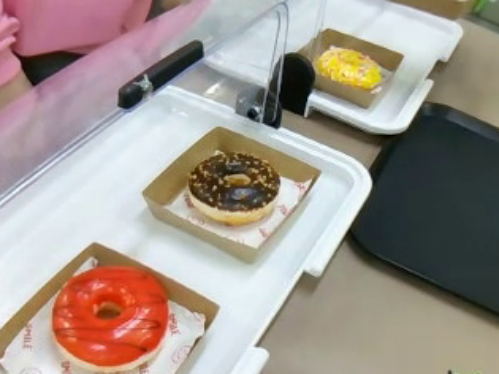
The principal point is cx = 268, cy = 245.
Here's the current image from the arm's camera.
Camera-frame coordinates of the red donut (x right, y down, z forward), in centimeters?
(-12.3, 5.1, 43.2)
